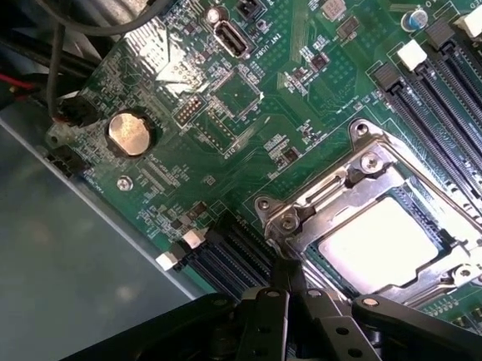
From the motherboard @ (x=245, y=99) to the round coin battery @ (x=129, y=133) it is 5.6 cm.
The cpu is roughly 4.2 cm across.
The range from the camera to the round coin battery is 15.0 cm.
